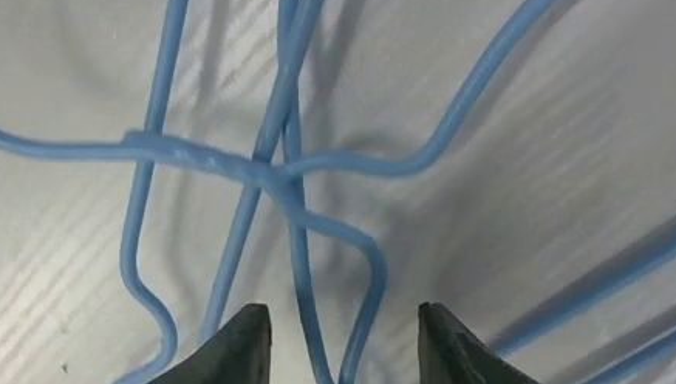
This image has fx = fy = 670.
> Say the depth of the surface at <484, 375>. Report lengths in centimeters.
9.7 centimeters
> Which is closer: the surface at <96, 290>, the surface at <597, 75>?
the surface at <597, 75>
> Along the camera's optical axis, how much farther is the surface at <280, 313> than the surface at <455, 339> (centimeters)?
4.9 centimeters
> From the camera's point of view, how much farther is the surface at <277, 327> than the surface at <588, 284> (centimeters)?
2.3 centimeters
